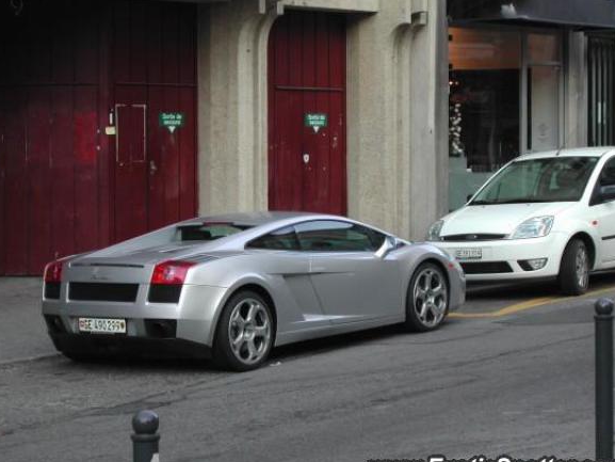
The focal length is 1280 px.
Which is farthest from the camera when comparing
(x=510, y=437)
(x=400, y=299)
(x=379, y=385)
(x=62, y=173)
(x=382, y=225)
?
(x=382, y=225)

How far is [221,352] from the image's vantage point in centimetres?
1024

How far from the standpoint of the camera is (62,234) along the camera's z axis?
55.9 ft

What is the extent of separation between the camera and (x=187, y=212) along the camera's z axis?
18142 millimetres

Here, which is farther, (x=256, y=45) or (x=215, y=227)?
(x=256, y=45)

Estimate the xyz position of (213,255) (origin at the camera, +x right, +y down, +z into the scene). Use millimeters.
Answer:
(-761, 199, 10406)

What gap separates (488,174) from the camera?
2310cm

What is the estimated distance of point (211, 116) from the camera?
59.3ft

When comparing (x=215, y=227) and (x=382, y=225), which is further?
(x=382, y=225)

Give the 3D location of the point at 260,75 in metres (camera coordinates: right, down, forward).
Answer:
(-0.67, -2.21, 18.22)

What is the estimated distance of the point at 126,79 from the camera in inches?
679

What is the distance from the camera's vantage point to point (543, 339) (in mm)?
11642

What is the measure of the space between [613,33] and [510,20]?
5241 millimetres

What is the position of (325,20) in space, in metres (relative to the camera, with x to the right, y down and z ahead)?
(0.28, -3.23, 19.75)

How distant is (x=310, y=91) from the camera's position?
19.5 meters

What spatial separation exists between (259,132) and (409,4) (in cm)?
345

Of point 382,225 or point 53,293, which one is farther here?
point 382,225

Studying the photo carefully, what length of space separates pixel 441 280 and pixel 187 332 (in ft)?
11.4

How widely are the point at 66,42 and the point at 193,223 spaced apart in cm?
633

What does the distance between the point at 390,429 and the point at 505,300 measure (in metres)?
7.32

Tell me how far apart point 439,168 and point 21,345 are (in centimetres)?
1002

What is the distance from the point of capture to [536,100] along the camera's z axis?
2432 centimetres

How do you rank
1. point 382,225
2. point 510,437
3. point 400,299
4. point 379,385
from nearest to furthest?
point 510,437
point 379,385
point 400,299
point 382,225
